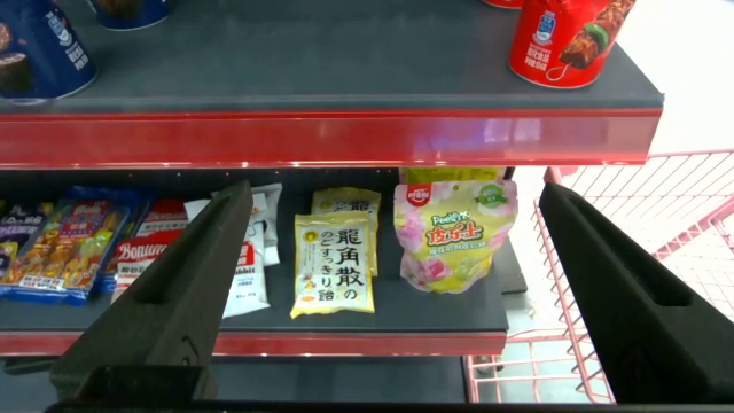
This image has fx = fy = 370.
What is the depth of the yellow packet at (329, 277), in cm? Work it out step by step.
Real size: about 17.7 cm
Endpoints: (326, 214), (332, 312)
Size in pixels = sqrt((332 - 326)^2 + (312 - 214)^2) = 98 px
Depth = focal length * real size / size in pixels = 370 * 17.7 / 98 = 66.8 cm
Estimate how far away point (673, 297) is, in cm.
8.2
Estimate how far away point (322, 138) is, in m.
0.269
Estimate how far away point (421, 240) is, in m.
0.549
